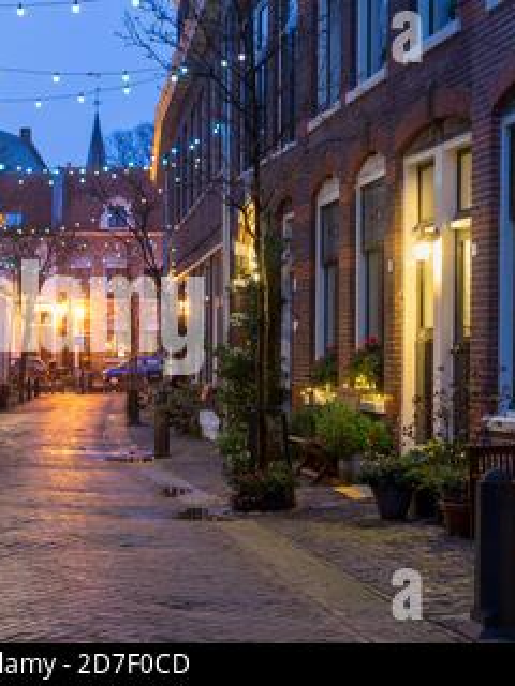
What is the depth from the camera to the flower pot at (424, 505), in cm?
1314.8
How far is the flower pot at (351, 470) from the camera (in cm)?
1668.8
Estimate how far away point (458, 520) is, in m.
11.91
